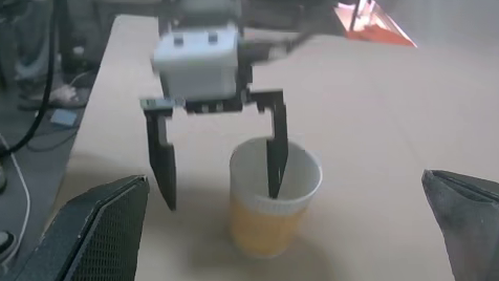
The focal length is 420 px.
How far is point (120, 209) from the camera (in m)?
0.082
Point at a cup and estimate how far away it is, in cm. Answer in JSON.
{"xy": [262, 222], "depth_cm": 31.5}
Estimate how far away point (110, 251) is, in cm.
7.7
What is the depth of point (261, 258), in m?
0.344
